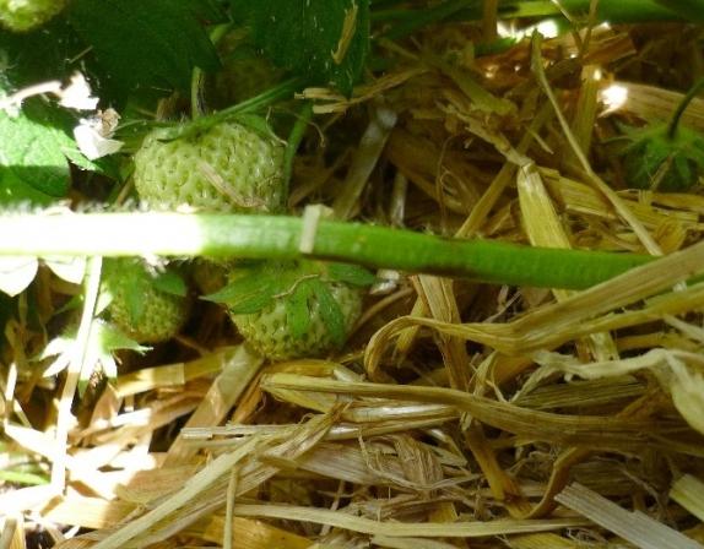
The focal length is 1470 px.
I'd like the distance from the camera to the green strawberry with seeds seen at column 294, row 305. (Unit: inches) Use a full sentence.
The range from the camera to the green strawberry with seeds seen at column 294, row 305 is 10.2 in.

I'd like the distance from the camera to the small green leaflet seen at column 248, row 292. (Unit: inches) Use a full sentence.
The range from the camera to the small green leaflet seen at column 248, row 292 is 10.2 in.

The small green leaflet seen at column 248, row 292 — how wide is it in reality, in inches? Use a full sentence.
The breadth of the small green leaflet seen at column 248, row 292 is about 0.3 in.

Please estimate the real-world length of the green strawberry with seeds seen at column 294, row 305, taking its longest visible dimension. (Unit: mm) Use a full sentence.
The length of the green strawberry with seeds seen at column 294, row 305 is about 27 mm.

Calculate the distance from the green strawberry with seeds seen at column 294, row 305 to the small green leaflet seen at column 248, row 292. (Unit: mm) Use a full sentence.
The Euclidean distance from the green strawberry with seeds seen at column 294, row 305 to the small green leaflet seen at column 248, row 292 measures 9 mm.

